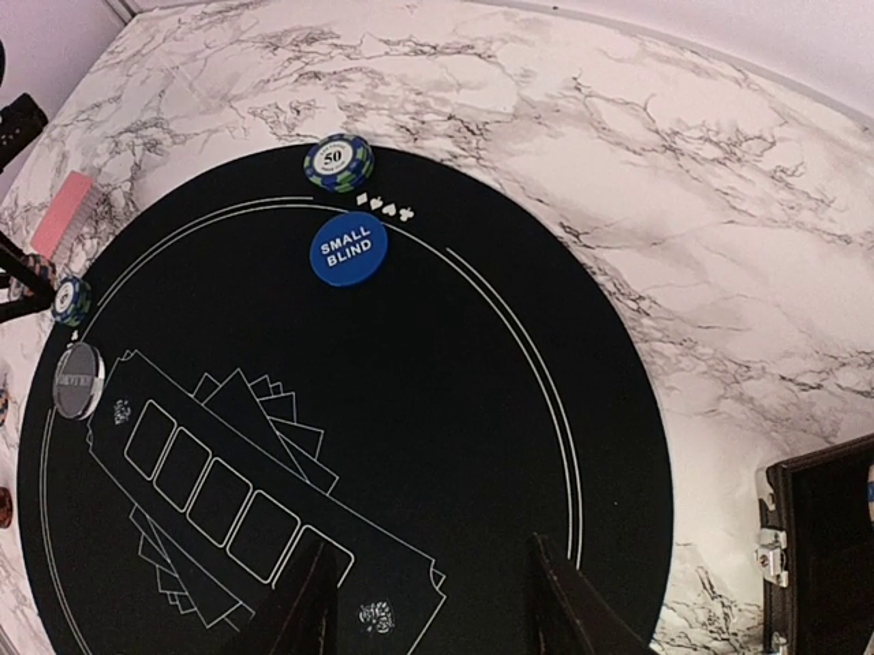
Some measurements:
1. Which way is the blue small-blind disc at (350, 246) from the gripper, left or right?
That's left.
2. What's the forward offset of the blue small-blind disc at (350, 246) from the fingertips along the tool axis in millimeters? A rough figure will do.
About 203 millimeters.
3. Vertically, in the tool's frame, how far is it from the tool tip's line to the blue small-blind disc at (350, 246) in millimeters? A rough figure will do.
Just 10 millimeters up.
